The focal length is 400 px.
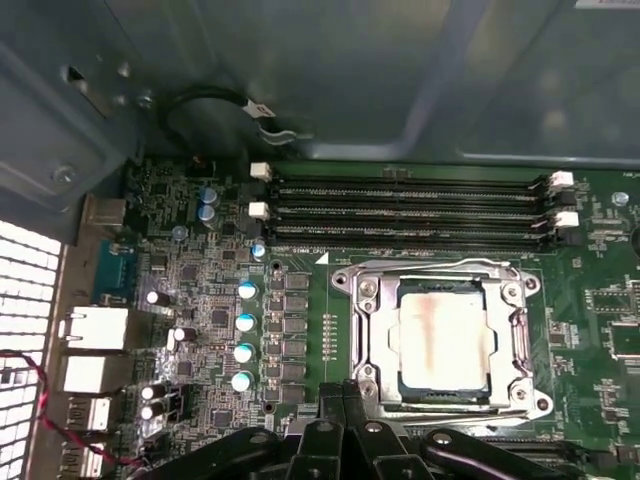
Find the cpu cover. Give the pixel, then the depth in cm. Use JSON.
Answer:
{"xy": [445, 272], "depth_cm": 19.3}

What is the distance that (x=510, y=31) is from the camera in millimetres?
122

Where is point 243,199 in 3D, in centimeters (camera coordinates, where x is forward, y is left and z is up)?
(20.4, 3.8, 2.3)

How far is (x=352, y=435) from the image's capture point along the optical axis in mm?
113

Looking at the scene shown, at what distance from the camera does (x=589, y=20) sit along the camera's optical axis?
0.384ft

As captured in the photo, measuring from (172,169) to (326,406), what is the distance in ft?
0.469

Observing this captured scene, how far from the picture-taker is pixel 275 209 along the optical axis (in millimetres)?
194

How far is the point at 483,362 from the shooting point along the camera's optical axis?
0.179 meters

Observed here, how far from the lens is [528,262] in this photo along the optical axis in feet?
0.650

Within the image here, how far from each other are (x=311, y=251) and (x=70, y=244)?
0.106 metres

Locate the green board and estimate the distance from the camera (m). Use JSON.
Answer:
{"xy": [215, 330], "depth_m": 0.189}

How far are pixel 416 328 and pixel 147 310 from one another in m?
0.128

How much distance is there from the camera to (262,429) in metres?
0.112

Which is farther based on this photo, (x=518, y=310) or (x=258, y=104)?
(x=518, y=310)

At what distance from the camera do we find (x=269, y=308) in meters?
0.191

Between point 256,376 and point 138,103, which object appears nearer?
point 138,103

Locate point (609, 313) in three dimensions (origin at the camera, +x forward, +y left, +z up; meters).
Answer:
(0.193, -0.143, -0.034)
